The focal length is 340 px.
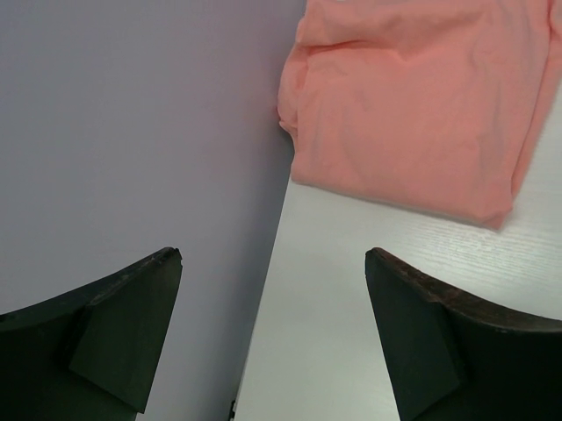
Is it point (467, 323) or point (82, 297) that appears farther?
point (82, 297)

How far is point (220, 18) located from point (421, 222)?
275 millimetres

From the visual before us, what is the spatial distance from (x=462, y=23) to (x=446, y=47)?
2.0 centimetres

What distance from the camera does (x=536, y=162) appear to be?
271mm

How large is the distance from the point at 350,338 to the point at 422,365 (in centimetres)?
25.6

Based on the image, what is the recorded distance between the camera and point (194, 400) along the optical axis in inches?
15.50

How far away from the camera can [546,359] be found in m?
0.049

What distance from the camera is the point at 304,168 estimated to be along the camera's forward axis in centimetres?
36.7

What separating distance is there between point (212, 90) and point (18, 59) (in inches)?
6.26

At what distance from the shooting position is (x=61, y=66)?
23.7 cm

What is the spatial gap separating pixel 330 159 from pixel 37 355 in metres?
0.304

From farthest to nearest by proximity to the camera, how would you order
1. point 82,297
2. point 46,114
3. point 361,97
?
point 361,97
point 46,114
point 82,297

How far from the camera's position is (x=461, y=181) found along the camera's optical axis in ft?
0.872

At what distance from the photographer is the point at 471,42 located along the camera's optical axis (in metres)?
0.274

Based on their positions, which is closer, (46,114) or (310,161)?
(46,114)

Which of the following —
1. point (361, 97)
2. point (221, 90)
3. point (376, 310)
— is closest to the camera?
point (376, 310)

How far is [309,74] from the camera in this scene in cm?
35.7

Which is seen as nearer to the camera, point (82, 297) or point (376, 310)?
point (82, 297)

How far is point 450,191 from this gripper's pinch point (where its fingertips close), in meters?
0.186

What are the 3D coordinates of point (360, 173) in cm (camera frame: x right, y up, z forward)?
(7.2, 3.9, 32.0)

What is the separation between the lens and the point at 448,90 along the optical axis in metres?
0.281

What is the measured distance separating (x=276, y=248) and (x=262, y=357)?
122mm

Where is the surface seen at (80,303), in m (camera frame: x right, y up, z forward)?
(-0.051, -0.022, 0.085)

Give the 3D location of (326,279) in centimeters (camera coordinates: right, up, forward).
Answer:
(4.4, -6.6, 35.5)

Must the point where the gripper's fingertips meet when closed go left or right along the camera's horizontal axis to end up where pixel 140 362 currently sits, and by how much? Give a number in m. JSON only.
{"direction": "left", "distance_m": 0.041}

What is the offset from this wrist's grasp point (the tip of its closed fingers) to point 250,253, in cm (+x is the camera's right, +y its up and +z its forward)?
(-3.5, -3.0, 27.6)

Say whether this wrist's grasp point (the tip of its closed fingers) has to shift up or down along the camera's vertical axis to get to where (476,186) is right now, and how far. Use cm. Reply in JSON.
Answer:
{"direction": "up", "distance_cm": 3.9}
